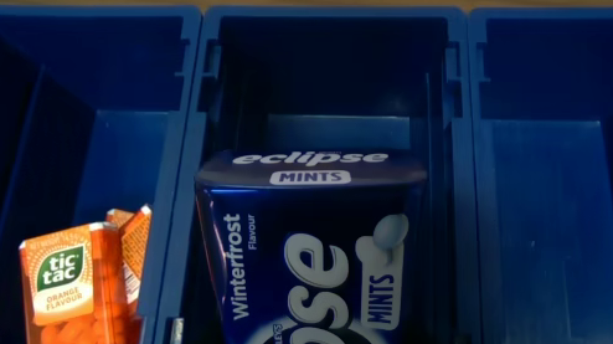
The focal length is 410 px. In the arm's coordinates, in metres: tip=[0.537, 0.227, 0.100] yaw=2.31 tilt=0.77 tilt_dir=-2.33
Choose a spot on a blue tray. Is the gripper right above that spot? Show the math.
Blue tray: at (333, 15)
Going straight down, the gripper lands at: (331, 314)
Offset right in the image ≈ -0.004 m
Offset up in the image ≈ 0.107 m
Image right, in the arm's axes = (cos(yaw), sin(yaw)) = (cos(2.31), sin(2.31)) = (-0.674, 0.739)
Image up, in the arm's axes = (-sin(yaw), cos(yaw)) = (-0.739, -0.674)
Move = offset right * image right + offset up * image up = -0.004 * (-0.674, 0.739) + 0.107 * (-0.739, -0.674) = (-0.076, -0.075) m
Target = tip + move = (0.537, 0.227) + (-0.076, -0.075) = (0.461, 0.152) m
Distance to move = sqrt((-0.076)^2 + (-0.075)^2) = 0.107 m
Lined up (within 0.02 m)? 0.107 >= 0.02, so no
